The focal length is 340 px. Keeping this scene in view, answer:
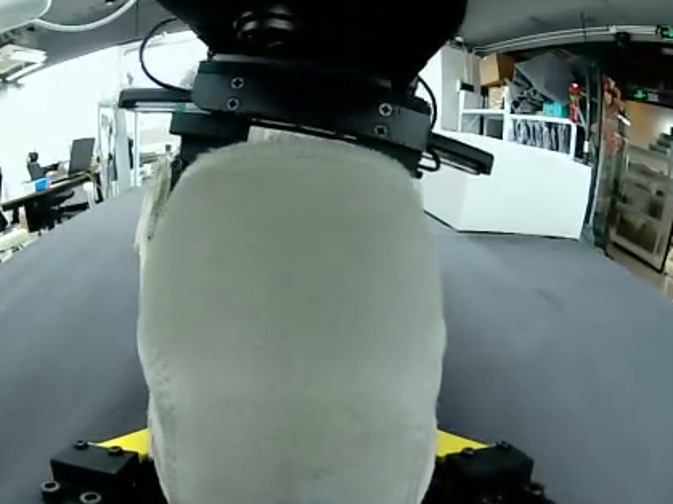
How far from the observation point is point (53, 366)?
0.15 metres

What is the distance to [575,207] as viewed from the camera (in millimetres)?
505

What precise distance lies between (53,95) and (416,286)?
19.026ft

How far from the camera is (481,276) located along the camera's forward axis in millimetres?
317

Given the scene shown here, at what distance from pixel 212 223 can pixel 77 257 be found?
39.1cm

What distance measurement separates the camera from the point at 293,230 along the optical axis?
6.2 centimetres

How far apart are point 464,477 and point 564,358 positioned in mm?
186

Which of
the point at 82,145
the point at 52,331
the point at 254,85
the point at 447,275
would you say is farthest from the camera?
the point at 82,145

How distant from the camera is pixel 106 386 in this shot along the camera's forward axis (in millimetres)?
142

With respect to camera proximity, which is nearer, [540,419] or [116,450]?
[116,450]

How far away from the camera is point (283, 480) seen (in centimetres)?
5.2

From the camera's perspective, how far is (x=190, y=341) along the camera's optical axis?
0.184 ft

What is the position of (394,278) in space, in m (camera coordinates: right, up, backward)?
(0.011, -0.005, -0.065)

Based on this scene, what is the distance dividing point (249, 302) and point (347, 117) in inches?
2.95

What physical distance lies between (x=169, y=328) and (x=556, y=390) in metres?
0.21

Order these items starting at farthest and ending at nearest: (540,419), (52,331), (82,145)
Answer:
(82,145) > (52,331) > (540,419)

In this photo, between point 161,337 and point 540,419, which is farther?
point 540,419

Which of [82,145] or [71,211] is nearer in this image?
[82,145]

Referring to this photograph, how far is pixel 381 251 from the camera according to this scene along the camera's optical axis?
65 mm

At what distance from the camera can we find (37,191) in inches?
48.61

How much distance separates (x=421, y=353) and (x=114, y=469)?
0.07 metres

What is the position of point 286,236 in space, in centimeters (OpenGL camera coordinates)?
(-0.9, 0.3, -6.2)

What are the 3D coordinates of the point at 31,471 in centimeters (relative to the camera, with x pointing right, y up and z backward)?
(-13.6, -9.3, -7.9)
